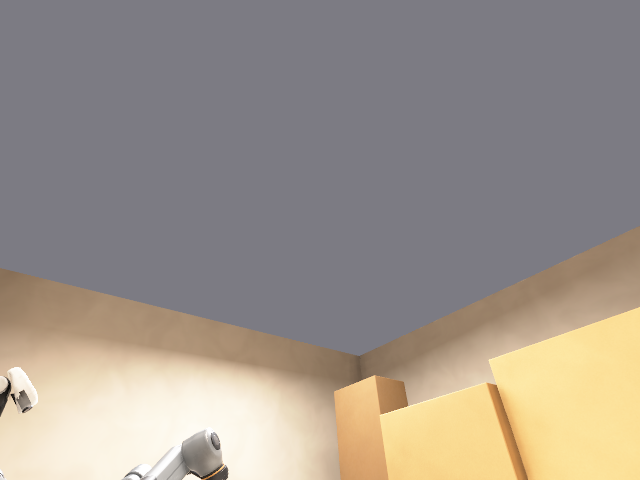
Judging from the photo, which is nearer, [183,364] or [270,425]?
[183,364]

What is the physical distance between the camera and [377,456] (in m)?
2.926

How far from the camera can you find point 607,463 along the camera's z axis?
1.670 meters

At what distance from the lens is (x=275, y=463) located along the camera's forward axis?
3661mm

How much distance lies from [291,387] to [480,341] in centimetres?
208.3

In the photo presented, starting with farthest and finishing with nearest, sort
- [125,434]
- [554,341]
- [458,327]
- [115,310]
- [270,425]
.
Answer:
[458,327], [270,425], [115,310], [125,434], [554,341]

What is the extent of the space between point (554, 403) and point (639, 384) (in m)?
0.378

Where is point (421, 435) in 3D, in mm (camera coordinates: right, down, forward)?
(628, 1209, 2329)

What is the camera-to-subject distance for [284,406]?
4.037 metres

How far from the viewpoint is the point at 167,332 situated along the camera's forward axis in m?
3.651

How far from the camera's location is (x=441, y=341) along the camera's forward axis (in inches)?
165.44

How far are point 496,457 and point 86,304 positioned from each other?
10.908 ft

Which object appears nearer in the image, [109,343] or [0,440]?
[0,440]

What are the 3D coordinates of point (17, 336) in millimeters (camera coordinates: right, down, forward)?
(-2332, 744, 2903)

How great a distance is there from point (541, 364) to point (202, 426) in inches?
111.82

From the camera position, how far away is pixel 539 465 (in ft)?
6.126

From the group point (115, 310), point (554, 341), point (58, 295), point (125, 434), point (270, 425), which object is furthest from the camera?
point (270, 425)

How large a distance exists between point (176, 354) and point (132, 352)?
1.293 feet

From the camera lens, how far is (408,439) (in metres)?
2.390

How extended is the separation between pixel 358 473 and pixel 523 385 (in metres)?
1.651

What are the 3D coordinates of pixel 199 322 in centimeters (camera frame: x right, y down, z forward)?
(-125.2, 85.8, 391.4)

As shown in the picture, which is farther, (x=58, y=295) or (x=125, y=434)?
(x=58, y=295)

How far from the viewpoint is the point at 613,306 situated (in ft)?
10.010
